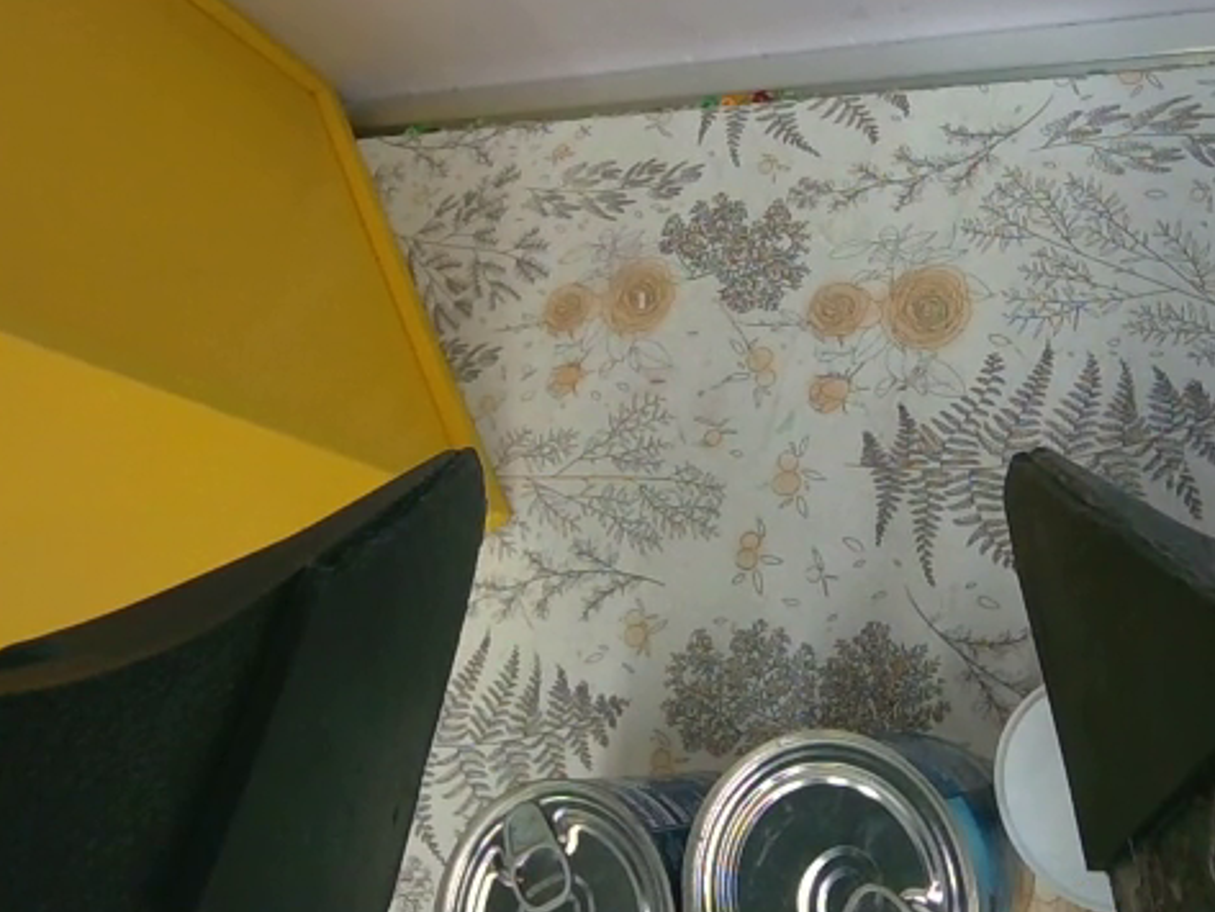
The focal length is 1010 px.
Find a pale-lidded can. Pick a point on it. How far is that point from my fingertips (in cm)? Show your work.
Where the fingertips would meet: at (746, 469), depth ≈ 14.9 cm
Pale-lidded can: at (841, 838), depth ≈ 28.1 cm
Ahead = object depth - fingertip depth = 28.1 - 14.9 = 13.2 cm
Right of the fingertips ≈ 2.6 cm
Down from the fingertips ≈ 12.1 cm
Distance = √(ahead² + right² + down²) = √(13.2² + 2.6² + 12.1²) = 18.1 cm
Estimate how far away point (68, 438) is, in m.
0.31
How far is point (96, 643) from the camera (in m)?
0.08
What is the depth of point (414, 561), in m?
0.12
